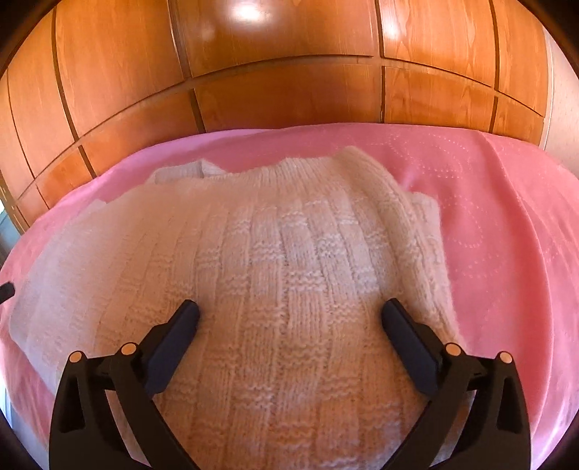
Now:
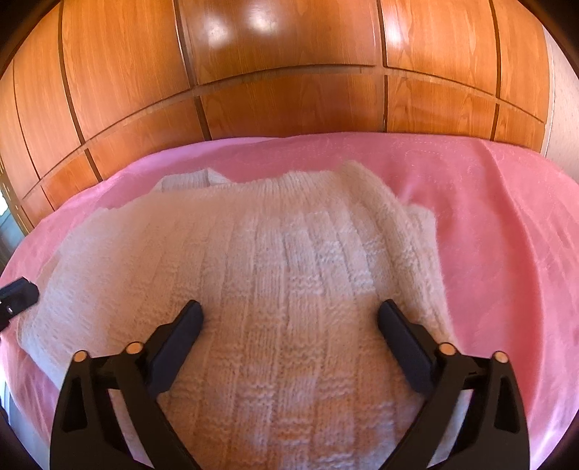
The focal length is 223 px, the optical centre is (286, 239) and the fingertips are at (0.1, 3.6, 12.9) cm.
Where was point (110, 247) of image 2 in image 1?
[103, 243]
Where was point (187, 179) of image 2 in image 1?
[180, 171]
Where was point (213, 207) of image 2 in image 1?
[207, 198]
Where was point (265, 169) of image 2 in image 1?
[260, 158]
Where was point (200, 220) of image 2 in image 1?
[194, 213]
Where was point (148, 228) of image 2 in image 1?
[142, 222]
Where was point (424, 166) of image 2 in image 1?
[424, 156]
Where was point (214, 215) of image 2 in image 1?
[208, 207]
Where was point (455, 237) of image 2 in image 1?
[458, 227]
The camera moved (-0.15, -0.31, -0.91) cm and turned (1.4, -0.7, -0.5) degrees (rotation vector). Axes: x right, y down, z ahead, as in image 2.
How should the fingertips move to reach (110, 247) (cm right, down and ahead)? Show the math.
Same point in image 1: (103, 243)
Lens distortion: too large to triangulate
Depth by eye ≈ 14.4 cm
Right of the camera ≈ -14.9 cm
Down from the camera ≈ 0.7 cm
Offset = (right, down, depth) - fingertips = (-14.9, 0.7, 14.4) - (0.1, 3.6, 12.9) = (-15.0, -2.9, 1.5) cm
Is that point where the fingertips would close? no
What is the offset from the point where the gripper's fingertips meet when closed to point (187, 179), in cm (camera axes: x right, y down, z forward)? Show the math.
Same point in image 1: (180, 171)
Lens distortion: too large to triangulate
Depth by eye ≈ 22.6 cm
Right of the camera ≈ -11.2 cm
Down from the camera ≈ -6.7 cm
Offset = (right, down, depth) - fingertips = (-11.2, -6.7, 22.6) - (0.1, 3.6, 12.9) = (-11.3, -10.3, 9.7) cm
Is that point where the fingertips would close? no
